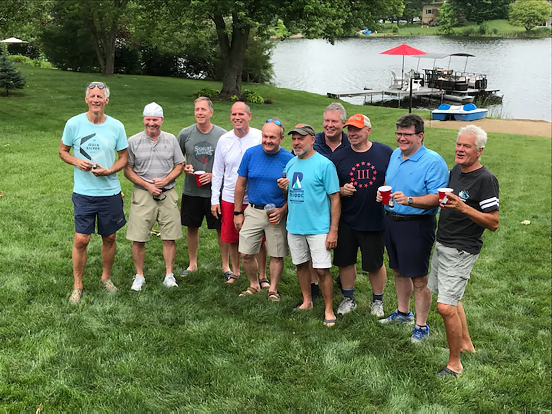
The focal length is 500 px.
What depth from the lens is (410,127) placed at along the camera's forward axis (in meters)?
4.24

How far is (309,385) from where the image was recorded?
3.92 meters

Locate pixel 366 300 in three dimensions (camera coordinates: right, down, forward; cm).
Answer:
(103, 107, 567)

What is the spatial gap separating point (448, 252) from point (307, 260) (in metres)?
1.48

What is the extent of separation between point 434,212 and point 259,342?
194cm

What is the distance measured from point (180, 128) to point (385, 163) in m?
11.0

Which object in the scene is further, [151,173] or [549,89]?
[549,89]

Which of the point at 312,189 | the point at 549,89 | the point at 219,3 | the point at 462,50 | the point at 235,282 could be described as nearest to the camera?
the point at 312,189

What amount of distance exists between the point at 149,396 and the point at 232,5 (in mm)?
17486

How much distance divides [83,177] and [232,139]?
1583 millimetres

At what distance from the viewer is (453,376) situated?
4184 millimetres

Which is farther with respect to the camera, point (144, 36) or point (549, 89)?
point (549, 89)

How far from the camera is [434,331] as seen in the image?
496 centimetres

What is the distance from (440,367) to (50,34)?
30.9 metres

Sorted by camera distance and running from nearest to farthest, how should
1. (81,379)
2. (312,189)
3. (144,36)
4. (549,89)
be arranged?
(81,379), (312,189), (144,36), (549,89)

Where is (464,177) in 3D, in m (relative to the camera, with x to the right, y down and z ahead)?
(1.51, -0.24, 3.97)

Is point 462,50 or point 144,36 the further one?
point 462,50

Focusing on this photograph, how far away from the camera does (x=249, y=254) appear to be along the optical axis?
5336 mm

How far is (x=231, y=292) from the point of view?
558 cm

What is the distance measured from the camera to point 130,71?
31.3m

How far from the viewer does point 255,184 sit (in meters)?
5.11

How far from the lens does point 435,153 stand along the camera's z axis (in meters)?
4.37

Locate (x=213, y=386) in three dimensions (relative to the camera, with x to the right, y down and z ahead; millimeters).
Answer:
(-481, 1370, 3811)
